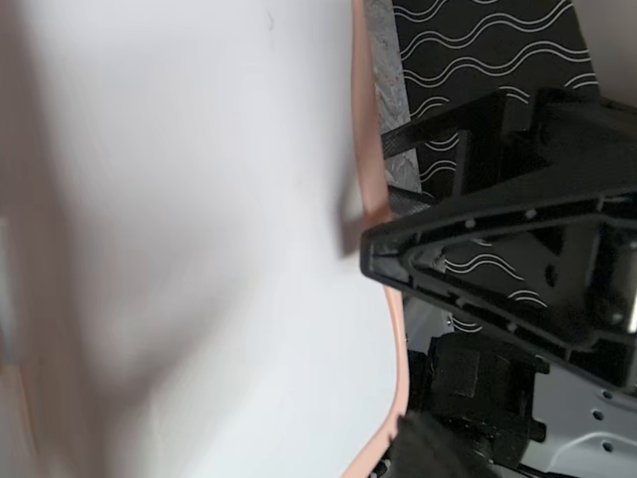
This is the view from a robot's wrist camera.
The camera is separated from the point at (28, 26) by 0.077 m.
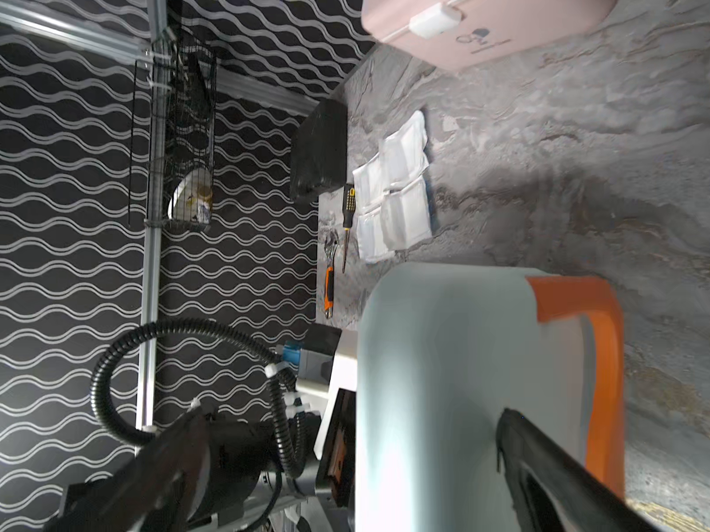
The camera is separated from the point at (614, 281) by 0.265 m.
